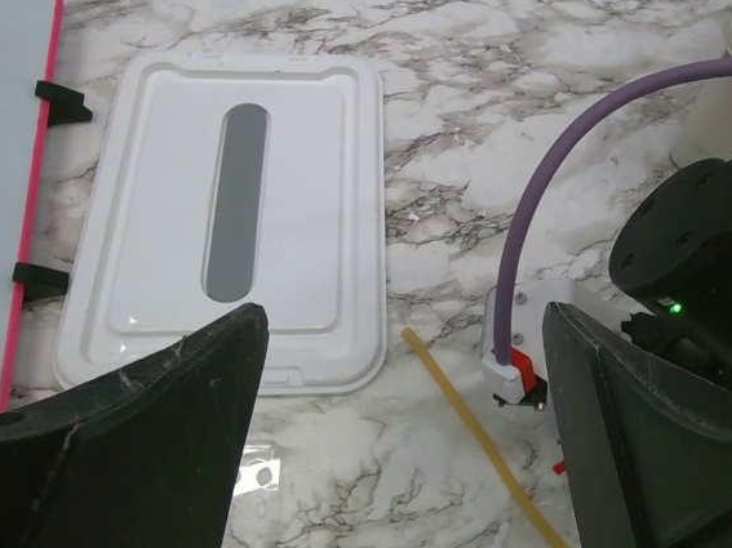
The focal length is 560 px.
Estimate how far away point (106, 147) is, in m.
0.423
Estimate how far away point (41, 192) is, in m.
0.417
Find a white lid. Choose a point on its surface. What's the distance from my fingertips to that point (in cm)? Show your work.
Where the fingertips would meet: pixel (407, 316), depth ≈ 14.9 cm
White lid: pixel (238, 209), depth ≈ 41.0 cm
Ahead = object depth − fingertip depth = 41.0 − 14.9 = 26.1 cm
Right of the fingertips ≈ -13.8 cm
Down from the fingertips ≈ -4.5 cm
Straight-line distance = √(ahead² + right² + down²) = √(26.1² + (-13.8)² + (-4.5)²) = 29.9 cm
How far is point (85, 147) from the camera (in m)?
0.438
